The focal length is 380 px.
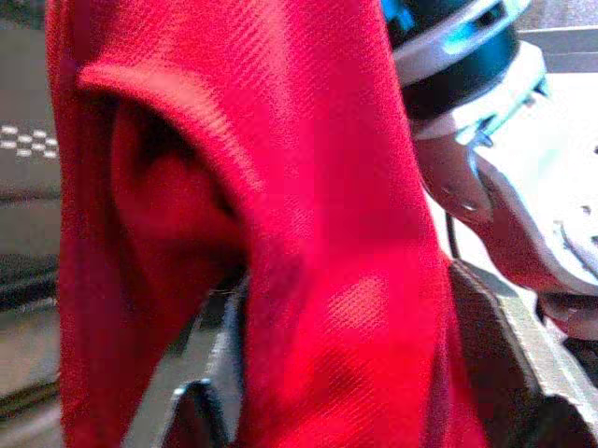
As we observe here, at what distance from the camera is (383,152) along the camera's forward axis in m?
0.085

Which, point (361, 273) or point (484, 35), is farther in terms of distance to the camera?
point (484, 35)

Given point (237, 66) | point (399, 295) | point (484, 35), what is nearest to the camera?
point (237, 66)

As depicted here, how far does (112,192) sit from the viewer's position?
9.0 centimetres

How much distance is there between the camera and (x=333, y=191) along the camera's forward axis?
0.088m

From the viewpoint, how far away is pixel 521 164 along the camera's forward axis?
12.9 cm

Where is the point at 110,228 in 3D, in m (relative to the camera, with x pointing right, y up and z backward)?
(-0.044, -0.002, -0.089)

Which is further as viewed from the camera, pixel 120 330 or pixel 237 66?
pixel 120 330

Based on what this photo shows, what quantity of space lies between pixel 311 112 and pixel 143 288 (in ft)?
0.195

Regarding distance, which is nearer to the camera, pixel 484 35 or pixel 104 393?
pixel 104 393

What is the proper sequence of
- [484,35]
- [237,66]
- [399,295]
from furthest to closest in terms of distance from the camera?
[484,35]
[399,295]
[237,66]

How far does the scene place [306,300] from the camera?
0.275ft

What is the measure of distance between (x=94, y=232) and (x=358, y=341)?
6.5cm

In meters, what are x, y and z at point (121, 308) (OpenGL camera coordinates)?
(-0.044, -0.021, -0.093)

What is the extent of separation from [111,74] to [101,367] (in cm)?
6.9

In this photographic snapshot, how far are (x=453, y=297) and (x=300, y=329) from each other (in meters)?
0.040

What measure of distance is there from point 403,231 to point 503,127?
6.8 cm

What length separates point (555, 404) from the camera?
62mm

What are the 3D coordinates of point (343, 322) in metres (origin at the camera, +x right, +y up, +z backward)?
(0.010, -0.023, -0.085)

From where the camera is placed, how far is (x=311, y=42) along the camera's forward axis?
0.074 metres

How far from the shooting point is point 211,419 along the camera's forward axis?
0.068m

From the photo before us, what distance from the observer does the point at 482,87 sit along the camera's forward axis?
125mm

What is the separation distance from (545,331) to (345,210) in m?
0.047
